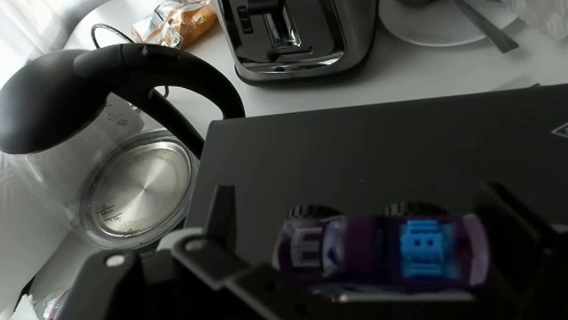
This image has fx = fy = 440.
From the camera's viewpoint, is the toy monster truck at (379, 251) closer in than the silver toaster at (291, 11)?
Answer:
Yes.
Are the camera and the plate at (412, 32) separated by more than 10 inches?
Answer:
Yes.
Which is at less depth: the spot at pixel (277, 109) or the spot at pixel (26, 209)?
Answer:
The spot at pixel (26, 209).
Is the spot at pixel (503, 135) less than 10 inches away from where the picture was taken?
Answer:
Yes.
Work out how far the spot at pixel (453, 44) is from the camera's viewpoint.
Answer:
19.7 inches.
